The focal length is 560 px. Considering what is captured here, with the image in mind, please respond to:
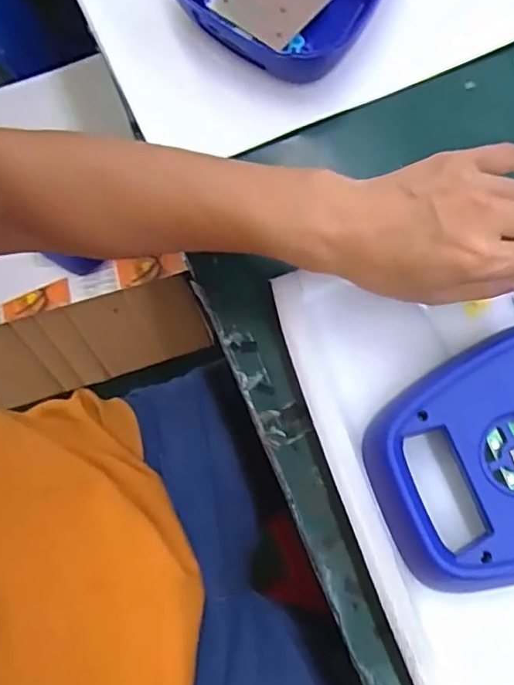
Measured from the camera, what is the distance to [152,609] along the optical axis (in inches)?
18.04

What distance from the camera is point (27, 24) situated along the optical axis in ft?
4.341

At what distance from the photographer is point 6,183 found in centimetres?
41.0

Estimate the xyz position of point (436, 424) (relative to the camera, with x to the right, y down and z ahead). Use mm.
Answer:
(122, 54, 348)

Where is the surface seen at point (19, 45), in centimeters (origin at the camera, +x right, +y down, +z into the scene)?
(-46.5, -63.0, 136.5)

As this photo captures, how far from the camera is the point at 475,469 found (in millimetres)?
338

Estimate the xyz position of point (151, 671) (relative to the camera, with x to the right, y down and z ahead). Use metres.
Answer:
(-0.069, 0.247, 0.438)

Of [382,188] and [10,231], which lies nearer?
[382,188]

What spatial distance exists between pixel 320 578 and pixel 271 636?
0.201m

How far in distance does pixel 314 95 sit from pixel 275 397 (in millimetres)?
268

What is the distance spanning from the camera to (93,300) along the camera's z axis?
935 millimetres

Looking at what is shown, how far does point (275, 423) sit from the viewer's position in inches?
16.76

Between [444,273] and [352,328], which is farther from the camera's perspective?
[352,328]

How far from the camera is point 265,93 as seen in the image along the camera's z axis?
0.511m

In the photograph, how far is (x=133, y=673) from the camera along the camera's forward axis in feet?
1.408

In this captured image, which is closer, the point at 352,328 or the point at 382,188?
the point at 382,188

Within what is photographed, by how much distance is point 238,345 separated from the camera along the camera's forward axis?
0.449 meters

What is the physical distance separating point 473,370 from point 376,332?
0.088 meters

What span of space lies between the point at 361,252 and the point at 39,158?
21.4cm

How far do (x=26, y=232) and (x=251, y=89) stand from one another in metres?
0.232

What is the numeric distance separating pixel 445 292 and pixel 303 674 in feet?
1.351
